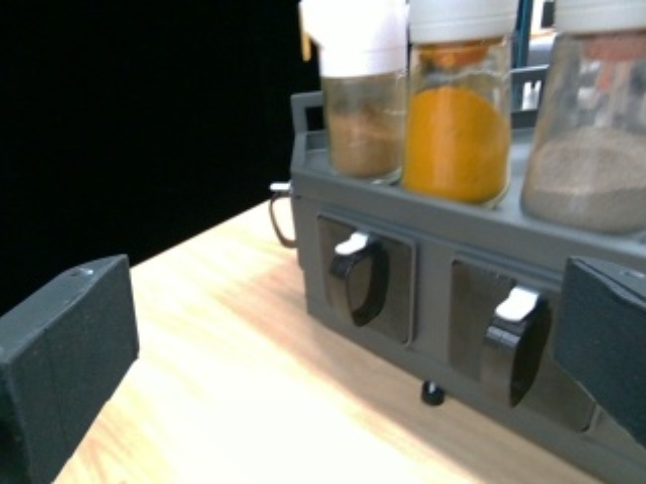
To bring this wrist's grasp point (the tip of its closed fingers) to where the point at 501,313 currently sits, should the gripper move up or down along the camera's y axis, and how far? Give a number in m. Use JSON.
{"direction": "down", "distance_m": 0.026}

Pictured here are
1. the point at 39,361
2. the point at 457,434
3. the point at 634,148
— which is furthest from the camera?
the point at 457,434

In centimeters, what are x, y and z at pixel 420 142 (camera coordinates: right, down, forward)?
(5.5, -5.6, 25.1)

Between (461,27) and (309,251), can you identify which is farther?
(309,251)

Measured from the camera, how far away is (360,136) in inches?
11.24

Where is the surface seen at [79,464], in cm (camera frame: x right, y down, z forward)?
(-15.9, 14.6, 27.9)

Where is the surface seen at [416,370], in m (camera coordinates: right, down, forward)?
(0.062, 0.085, 0.295)

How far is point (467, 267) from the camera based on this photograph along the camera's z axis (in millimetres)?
224

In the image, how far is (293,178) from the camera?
30.4 centimetres

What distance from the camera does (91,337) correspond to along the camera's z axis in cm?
7.7

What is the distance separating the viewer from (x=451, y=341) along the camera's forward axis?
253mm

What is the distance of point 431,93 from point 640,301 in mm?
186

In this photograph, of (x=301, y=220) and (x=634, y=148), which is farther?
(x=301, y=220)

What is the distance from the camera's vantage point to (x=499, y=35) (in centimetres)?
22.2

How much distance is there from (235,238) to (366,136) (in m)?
0.325

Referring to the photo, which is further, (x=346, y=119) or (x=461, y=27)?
(x=346, y=119)

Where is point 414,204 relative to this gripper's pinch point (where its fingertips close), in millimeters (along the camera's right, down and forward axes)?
(45, -27, 127)

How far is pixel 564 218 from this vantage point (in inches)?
8.25

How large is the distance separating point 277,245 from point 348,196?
10.93 inches

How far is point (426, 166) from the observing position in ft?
0.822

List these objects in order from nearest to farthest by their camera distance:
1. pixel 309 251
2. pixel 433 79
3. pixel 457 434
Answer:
pixel 433 79, pixel 457 434, pixel 309 251

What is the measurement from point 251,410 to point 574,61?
27.9cm

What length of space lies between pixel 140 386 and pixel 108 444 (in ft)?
0.175

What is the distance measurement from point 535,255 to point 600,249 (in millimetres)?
26

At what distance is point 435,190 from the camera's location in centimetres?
25.1

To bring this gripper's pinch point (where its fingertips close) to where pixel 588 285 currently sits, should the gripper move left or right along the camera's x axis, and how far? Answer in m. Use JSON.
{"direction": "right", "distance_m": 0.046}

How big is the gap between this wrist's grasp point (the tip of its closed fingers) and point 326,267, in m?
0.197
